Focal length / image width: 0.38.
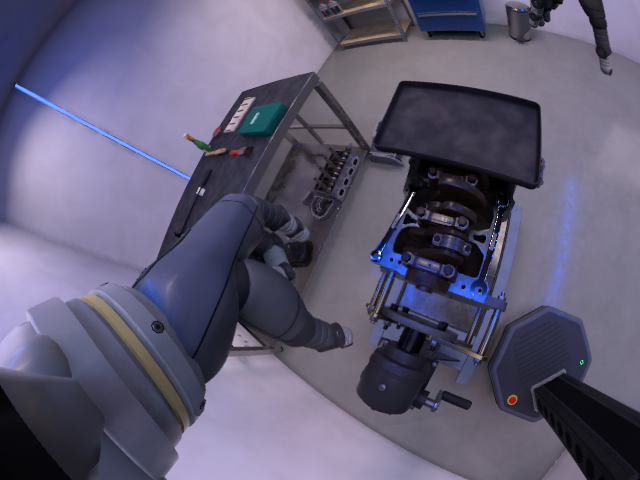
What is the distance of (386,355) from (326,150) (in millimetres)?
1701

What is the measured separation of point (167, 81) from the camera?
1.44 m

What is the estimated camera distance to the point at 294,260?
5.250 feet

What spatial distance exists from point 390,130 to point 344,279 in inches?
47.71

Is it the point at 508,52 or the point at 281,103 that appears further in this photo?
the point at 508,52

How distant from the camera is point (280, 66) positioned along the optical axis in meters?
2.17

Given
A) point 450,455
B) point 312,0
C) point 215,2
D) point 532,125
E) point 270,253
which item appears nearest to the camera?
point 270,253

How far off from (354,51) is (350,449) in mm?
3650

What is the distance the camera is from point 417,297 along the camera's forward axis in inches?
46.08

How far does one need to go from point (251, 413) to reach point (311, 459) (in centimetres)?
35.9

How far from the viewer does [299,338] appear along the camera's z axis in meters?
0.12

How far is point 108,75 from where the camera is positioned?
104.0 cm

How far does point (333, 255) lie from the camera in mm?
1643

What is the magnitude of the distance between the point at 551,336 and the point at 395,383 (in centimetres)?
86.2

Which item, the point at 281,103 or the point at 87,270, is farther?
the point at 87,270

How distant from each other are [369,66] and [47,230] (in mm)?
3359

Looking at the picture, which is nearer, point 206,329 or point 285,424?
point 206,329

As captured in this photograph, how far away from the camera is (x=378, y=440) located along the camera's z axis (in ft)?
3.33

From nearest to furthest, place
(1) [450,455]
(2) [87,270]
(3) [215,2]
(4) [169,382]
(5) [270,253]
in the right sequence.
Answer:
(4) [169,382], (5) [270,253], (1) [450,455], (2) [87,270], (3) [215,2]

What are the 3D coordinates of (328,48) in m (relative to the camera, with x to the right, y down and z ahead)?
(0.113, -2.542, 2.520)

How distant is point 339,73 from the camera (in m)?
2.30

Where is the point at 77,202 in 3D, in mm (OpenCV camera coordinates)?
(-1898, -293, 1201)

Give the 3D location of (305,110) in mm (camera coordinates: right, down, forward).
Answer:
(-157, -1407, 2376)
